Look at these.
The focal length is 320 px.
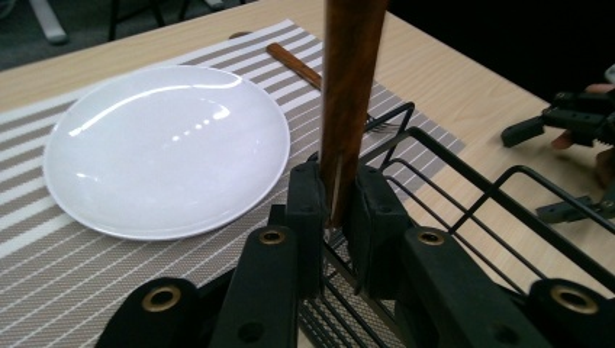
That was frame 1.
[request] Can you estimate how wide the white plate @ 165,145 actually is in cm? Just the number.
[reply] 19.6
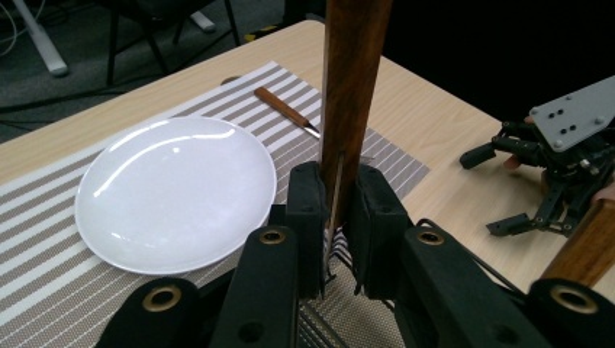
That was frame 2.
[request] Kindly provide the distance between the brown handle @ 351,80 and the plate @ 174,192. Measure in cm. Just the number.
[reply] 31.3
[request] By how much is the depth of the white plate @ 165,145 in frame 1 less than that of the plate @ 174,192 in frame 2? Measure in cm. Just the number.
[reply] 5.3
